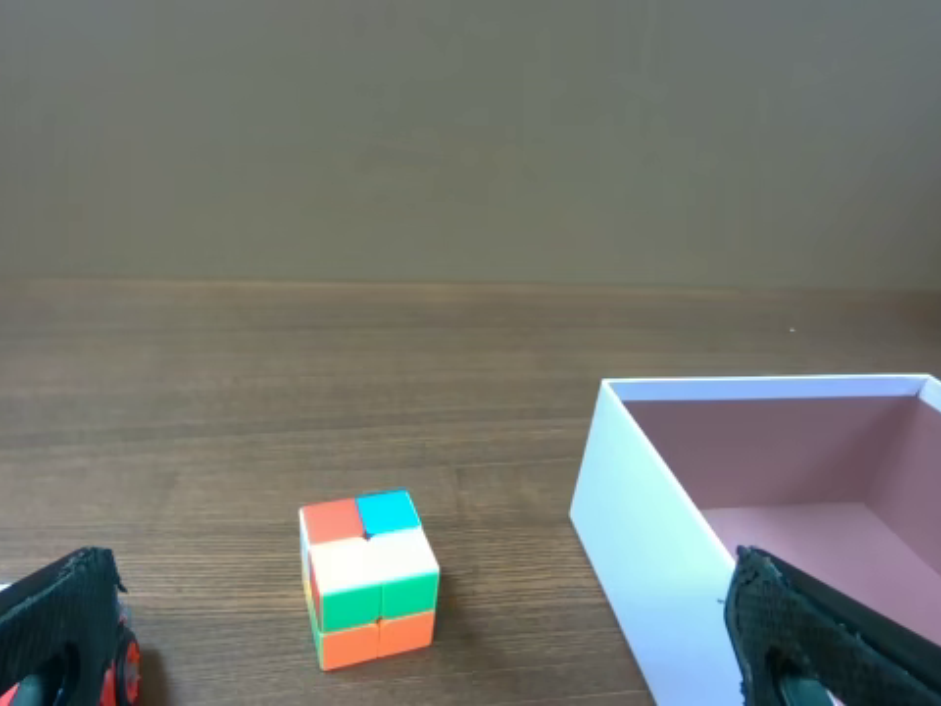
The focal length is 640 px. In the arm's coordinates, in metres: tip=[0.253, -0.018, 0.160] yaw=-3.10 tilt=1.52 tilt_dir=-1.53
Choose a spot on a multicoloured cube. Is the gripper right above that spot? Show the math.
Multicoloured cube: pixel (369, 577)
Spot straight below the gripper: below the picture
Gap right in the picture: about -0.012 m
Gap up in the picture: about 0.110 m
Picture right, in the arm's axes = (cos(yaw), sin(yaw)) = (cos(-3.10), sin(-3.10)) = (-0.999, -0.042)
Picture up, in the arm's axes = (-sin(yaw), cos(yaw)) = (0.042, -0.999)
Move = gap right * picture right + gap up * picture up = -0.012 * (-0.999, -0.042) + 0.110 * (0.042, -0.999) = (0.017, -0.109) m
Target = tip + move = (0.253, -0.018) + (0.017, -0.109) = (0.270, -0.127) m
Distance to move = sqrt(0.017^2 + (-0.109)^2) = 0.110 m
Lined up (within 0.02 m)? 0.110 >= 0.02, so no
